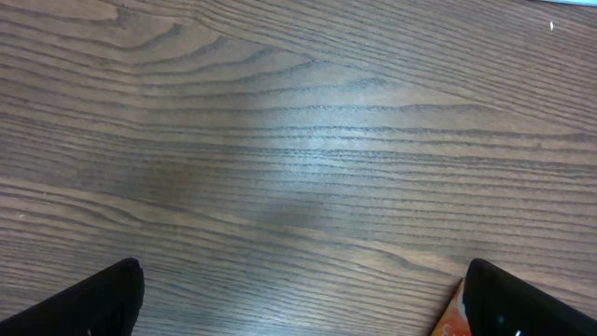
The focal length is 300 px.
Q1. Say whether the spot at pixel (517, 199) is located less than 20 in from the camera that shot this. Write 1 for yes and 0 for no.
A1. 1

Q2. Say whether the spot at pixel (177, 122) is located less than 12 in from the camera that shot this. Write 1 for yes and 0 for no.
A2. 1

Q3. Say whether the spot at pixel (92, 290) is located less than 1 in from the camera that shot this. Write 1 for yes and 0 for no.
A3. 0

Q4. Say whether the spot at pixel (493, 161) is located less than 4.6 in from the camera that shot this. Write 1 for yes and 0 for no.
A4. 0

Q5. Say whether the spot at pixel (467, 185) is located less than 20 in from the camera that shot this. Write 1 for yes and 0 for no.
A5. 1

